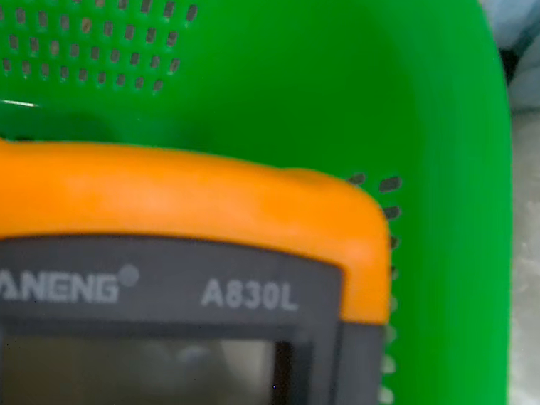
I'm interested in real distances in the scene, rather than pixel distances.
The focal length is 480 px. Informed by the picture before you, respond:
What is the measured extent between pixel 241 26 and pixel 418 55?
0.167 feet

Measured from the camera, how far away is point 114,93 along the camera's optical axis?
0.600 feet

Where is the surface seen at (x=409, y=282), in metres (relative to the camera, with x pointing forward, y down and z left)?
(0.132, 0.019, -0.031)

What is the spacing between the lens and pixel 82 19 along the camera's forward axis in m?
0.149

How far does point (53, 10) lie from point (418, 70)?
0.341 feet

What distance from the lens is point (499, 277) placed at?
0.130 m

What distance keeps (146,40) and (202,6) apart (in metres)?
0.023

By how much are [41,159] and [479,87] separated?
0.363 ft

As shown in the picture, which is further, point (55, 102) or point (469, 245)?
point (55, 102)

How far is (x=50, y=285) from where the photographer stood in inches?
2.04

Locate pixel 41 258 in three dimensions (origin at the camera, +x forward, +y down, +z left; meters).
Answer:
(0.051, 0.006, 0.027)

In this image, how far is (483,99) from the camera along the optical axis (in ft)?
0.443

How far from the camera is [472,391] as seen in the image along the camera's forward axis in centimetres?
12.4

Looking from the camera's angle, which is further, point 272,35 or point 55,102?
point 55,102

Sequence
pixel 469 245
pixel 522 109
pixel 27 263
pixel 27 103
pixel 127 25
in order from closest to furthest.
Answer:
pixel 27 263 → pixel 469 245 → pixel 127 25 → pixel 27 103 → pixel 522 109

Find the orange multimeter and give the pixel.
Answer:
(138, 388)

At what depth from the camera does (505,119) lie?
0.451 feet

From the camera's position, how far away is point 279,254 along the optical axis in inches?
2.60
